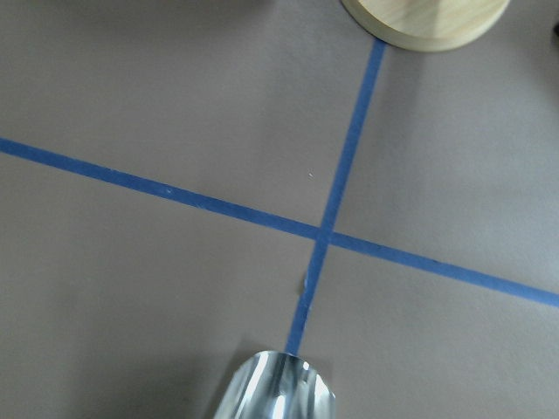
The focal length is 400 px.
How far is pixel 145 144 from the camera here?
0.966 feet

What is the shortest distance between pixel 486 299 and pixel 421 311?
5.2cm

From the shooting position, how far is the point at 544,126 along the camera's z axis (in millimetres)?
320

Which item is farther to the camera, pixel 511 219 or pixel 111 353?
pixel 511 219

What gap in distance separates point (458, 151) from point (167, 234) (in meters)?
0.230

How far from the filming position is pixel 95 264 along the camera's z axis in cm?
28.6

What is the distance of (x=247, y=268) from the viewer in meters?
0.294

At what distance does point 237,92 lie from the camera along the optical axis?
0.302m

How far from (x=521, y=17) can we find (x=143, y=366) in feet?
1.303

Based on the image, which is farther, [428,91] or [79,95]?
[428,91]

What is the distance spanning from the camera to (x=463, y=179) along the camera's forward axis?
1.023 feet

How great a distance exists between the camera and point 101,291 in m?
0.285

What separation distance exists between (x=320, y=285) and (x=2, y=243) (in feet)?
0.747

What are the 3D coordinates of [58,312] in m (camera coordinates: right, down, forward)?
(-0.155, 0.073, 0.282)

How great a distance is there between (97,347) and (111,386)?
28 millimetres

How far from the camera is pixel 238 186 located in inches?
11.72

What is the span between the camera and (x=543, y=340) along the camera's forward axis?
30.8cm

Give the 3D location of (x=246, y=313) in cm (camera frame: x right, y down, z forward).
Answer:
(-2.4, 7.6, 29.2)

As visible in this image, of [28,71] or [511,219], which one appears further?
[511,219]

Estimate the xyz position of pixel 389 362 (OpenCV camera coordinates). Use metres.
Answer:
(0.080, 0.114, 0.298)

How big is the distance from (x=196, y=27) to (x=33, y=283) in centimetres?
21.9
